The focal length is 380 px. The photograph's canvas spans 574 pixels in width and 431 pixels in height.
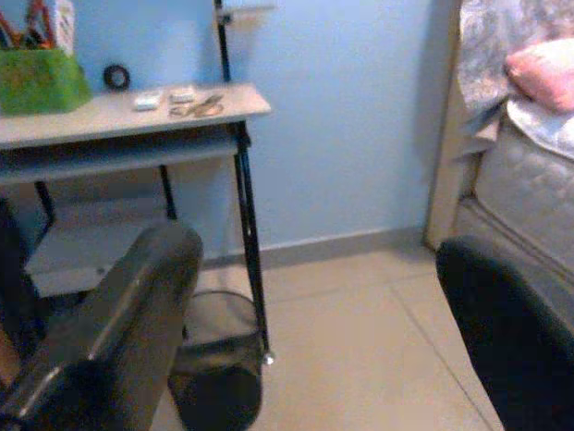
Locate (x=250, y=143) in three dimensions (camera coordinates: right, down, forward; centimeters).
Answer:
(-7.5, -14.6, 76.8)

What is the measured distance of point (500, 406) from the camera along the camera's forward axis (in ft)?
0.259

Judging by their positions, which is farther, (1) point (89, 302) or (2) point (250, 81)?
(2) point (250, 81)

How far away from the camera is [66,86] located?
0.760 meters

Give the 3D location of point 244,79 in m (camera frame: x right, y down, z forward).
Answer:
(-0.114, -0.367, 1.011)

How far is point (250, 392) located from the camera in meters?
0.886

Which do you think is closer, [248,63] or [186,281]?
[186,281]

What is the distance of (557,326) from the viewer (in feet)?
0.205

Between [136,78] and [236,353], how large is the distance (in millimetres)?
749

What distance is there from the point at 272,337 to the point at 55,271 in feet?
1.848

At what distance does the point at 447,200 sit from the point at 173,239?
1.237 m

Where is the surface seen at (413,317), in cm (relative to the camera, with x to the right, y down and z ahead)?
(36.1, 29.1, 107.2)

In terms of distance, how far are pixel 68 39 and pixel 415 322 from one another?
1091 millimetres

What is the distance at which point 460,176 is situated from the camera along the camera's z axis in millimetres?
1127

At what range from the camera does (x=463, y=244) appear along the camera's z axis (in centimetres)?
9.0

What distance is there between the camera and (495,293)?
7.6 cm

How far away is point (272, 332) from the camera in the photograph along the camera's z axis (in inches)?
41.87

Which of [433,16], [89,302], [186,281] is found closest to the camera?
[89,302]

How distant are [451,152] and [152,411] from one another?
121.6 centimetres

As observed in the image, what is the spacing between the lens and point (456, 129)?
1101 mm

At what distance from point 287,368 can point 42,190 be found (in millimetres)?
795

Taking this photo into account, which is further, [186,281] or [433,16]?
[433,16]

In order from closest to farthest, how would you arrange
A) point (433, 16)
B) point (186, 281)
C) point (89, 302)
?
point (89, 302), point (186, 281), point (433, 16)
